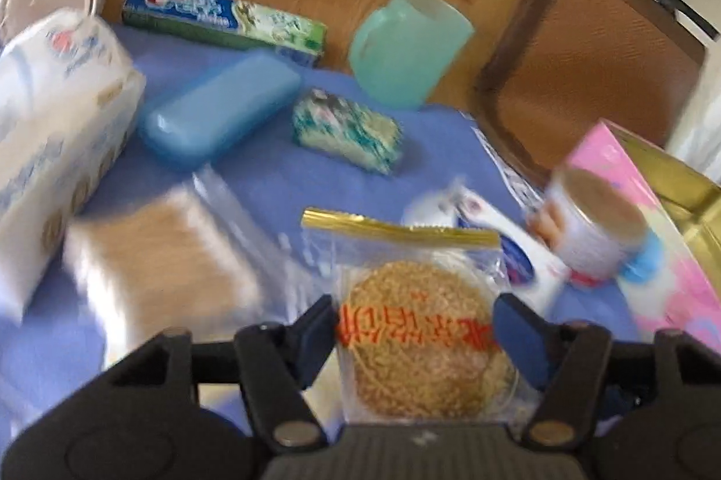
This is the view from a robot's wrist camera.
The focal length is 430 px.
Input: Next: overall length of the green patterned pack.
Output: Approx. 3.1 in
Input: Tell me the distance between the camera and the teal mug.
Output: Approx. 14.2 in
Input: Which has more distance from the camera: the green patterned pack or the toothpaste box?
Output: The toothpaste box
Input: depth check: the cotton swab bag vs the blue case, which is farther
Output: The blue case
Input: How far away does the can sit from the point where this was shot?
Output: Approx. 10.7 in
